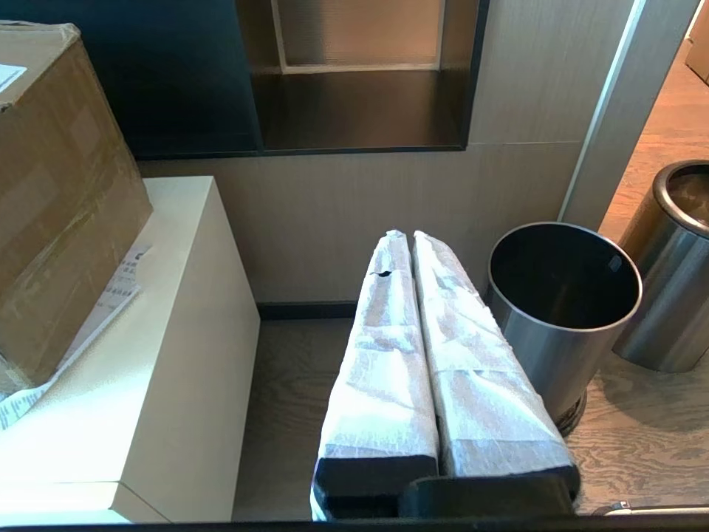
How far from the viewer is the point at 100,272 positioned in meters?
0.448

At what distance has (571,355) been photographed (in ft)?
1.941

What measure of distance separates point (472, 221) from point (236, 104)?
396 millimetres

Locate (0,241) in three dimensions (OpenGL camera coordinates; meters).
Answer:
(-0.245, 0.017, -0.336)

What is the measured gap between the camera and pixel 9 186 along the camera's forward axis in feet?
1.100

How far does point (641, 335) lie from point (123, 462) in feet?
2.703

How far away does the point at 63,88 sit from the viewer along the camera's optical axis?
14.86 inches

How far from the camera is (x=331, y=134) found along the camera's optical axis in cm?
67.9

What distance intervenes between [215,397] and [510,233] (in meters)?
0.453

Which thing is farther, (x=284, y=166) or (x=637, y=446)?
(x=637, y=446)

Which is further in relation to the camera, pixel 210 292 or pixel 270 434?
pixel 270 434

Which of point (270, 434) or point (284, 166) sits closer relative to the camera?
point (284, 166)

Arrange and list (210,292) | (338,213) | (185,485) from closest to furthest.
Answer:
(185,485) < (210,292) < (338,213)

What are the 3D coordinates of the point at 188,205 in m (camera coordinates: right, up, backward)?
(-0.189, 0.069, -0.554)

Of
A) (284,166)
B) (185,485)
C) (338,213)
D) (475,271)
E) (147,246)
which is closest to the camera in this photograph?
(185,485)

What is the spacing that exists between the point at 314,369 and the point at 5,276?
59.6 centimetres

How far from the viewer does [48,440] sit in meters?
0.366

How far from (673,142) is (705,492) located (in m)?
1.029

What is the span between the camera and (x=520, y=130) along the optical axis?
0.648 m

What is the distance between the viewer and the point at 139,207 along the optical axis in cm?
51.3

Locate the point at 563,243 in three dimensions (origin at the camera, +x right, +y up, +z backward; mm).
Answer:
(316, 34, -706)

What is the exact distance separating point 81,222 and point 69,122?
81 mm

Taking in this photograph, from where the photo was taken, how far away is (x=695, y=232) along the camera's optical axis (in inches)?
26.28
